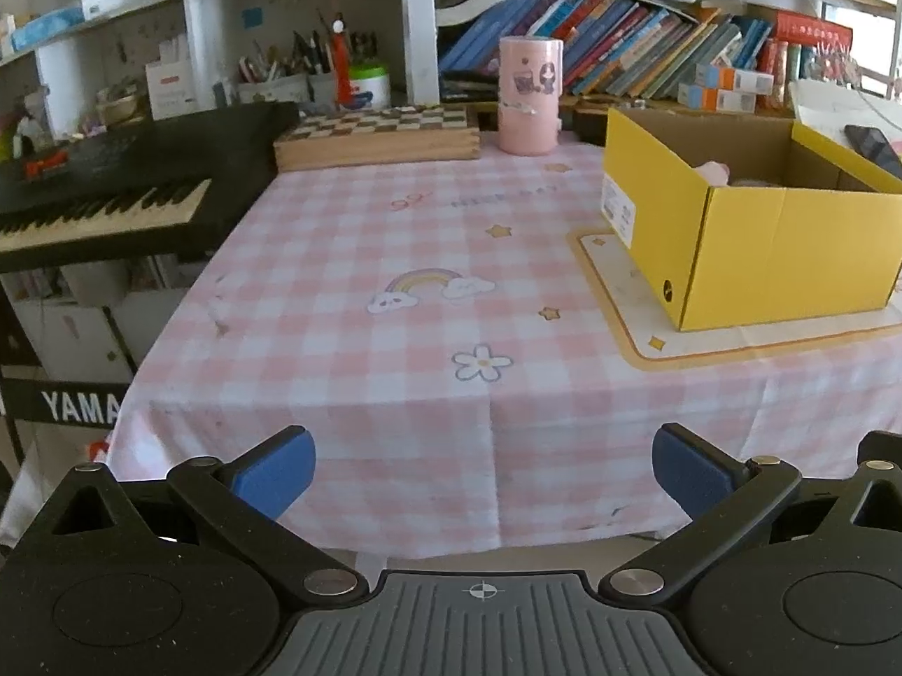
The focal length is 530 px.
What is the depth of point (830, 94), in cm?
70.2
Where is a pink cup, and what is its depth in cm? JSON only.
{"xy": [528, 94], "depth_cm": 65.0}
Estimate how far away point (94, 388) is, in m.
0.83
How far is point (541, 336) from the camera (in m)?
0.37
